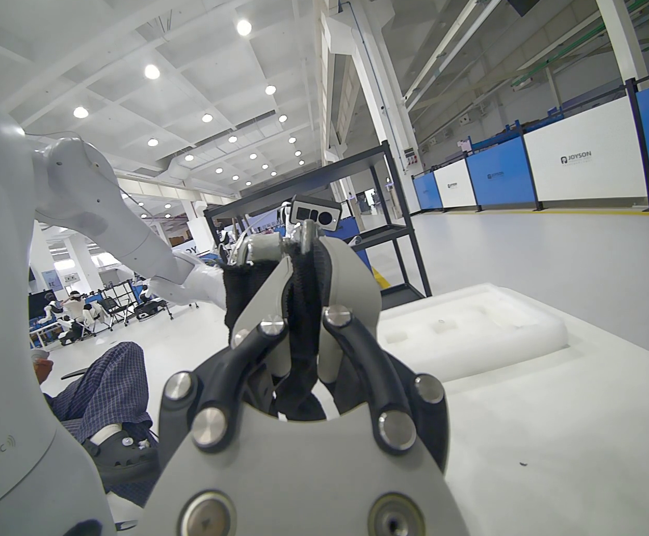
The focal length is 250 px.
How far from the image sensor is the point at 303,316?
0.113m

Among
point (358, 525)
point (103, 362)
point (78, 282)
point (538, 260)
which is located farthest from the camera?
point (78, 282)

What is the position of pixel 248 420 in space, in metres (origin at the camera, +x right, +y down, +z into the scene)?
(-0.020, 0.039, 0.063)

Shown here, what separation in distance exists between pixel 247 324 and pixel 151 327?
4.981 metres

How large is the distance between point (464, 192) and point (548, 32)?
298.5cm

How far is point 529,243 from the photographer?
100.20 inches

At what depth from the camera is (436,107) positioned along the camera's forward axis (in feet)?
19.473

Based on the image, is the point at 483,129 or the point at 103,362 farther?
the point at 483,129

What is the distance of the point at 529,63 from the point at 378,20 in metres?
3.018

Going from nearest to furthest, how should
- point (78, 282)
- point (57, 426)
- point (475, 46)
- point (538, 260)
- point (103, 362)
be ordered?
point (57, 426) < point (103, 362) < point (538, 260) < point (475, 46) < point (78, 282)

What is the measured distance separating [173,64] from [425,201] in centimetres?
567.0

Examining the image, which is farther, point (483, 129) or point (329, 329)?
point (483, 129)

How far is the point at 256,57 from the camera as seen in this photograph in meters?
3.788

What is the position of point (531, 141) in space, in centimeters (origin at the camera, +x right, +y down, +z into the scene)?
(281.8, -171.2, 326.9)

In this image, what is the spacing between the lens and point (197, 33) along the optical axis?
2928 millimetres

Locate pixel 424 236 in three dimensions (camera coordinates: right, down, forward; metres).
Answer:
(1.658, -0.518, 4.259)

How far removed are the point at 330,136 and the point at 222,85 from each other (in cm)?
282.9

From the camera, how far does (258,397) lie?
82 mm

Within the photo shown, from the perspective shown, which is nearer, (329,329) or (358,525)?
(358,525)

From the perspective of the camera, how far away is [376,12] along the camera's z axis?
3362mm

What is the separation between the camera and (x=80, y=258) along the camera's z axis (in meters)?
5.076

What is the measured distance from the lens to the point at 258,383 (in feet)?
0.270

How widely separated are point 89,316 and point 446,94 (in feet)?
28.359
